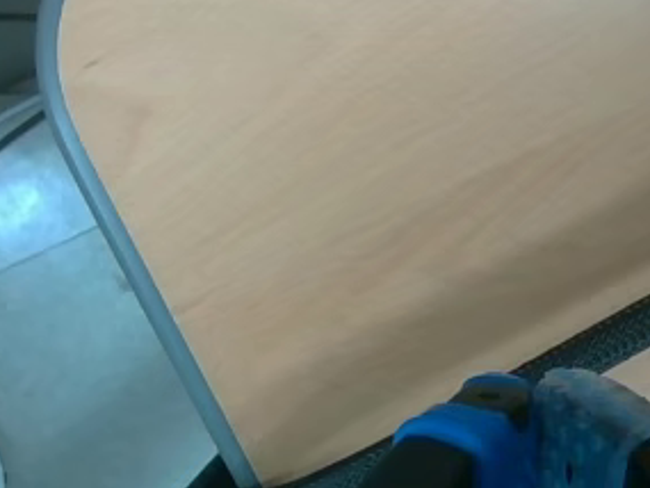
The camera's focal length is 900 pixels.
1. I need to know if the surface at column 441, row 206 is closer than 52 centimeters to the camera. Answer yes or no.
yes
